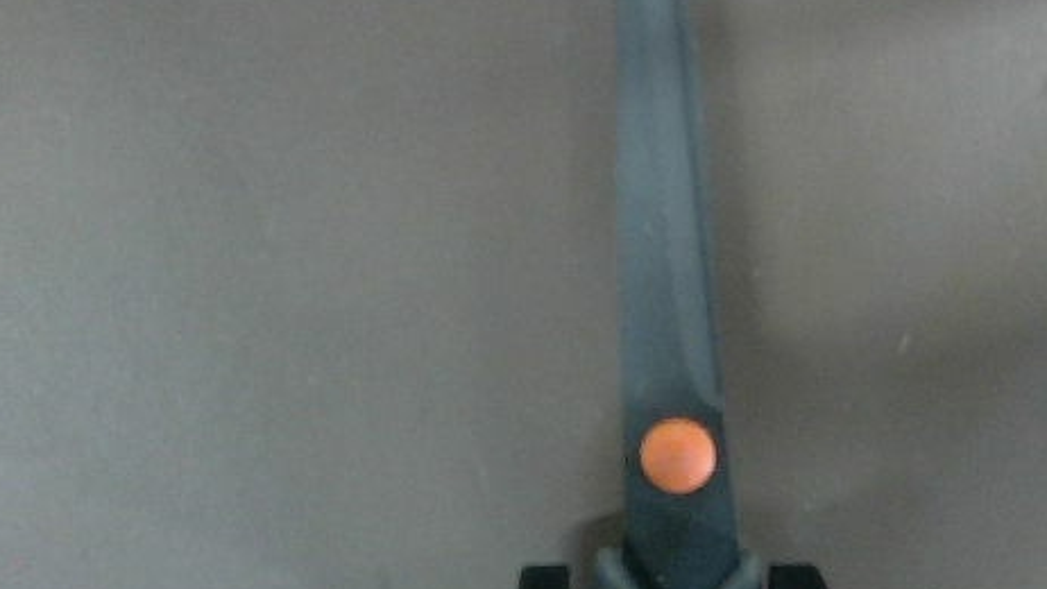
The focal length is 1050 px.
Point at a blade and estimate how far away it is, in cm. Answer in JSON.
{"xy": [678, 535], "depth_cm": 14.6}
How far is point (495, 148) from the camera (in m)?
0.151
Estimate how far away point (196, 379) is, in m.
0.158
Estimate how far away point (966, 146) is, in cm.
14.9
